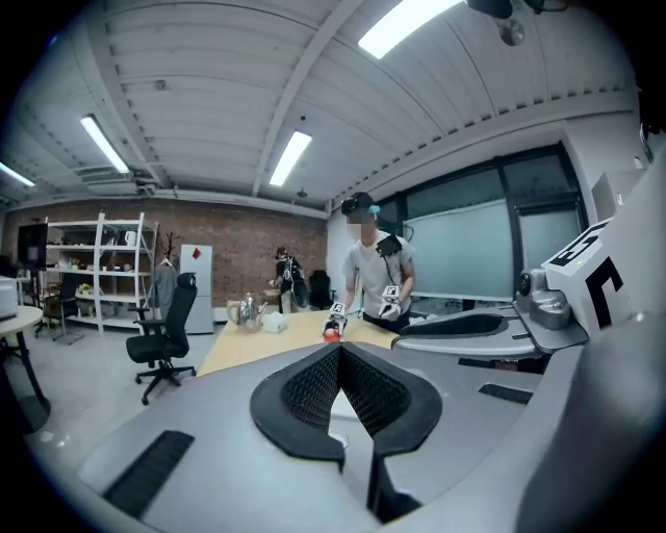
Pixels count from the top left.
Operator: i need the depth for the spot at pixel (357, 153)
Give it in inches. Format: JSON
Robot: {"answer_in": 81.7}
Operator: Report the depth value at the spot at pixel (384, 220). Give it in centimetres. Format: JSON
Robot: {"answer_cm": 302.3}
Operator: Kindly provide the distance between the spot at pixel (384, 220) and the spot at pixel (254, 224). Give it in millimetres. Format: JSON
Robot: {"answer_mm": 2742}
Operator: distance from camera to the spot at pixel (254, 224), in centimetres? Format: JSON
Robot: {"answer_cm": 313.4}
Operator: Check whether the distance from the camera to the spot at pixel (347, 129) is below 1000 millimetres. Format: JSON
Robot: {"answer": false}
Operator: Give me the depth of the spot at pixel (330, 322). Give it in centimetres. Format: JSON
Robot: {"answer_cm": 84.7}
